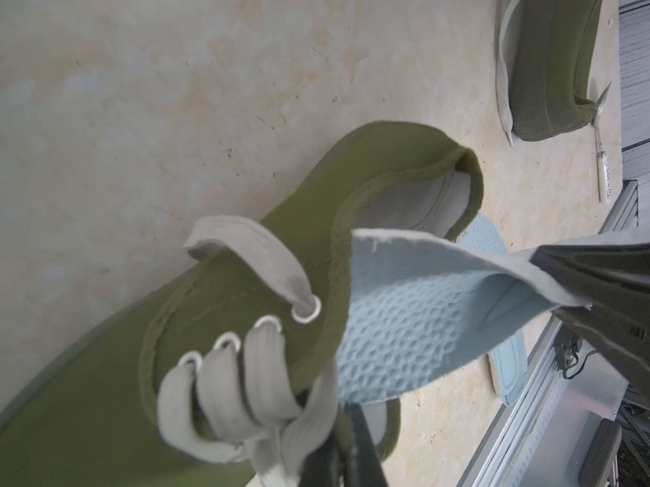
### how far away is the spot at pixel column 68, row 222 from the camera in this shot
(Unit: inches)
I'd estimate 4.4 inches.

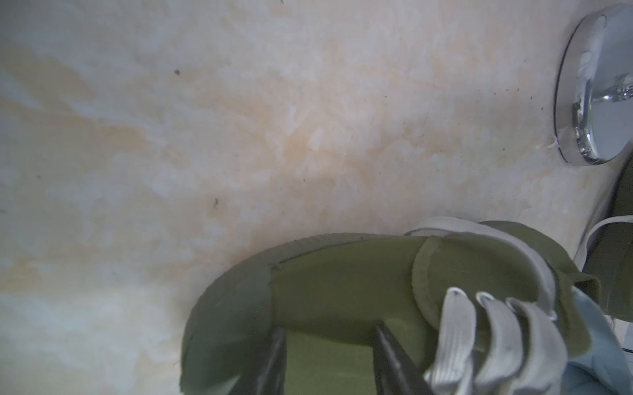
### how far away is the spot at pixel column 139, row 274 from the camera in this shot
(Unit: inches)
I'd estimate 4.0 inches.

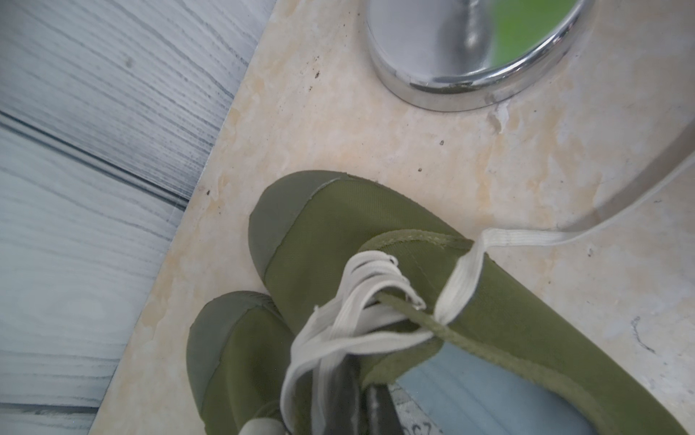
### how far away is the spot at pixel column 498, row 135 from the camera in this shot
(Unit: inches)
I'd estimate 6.1 inches.

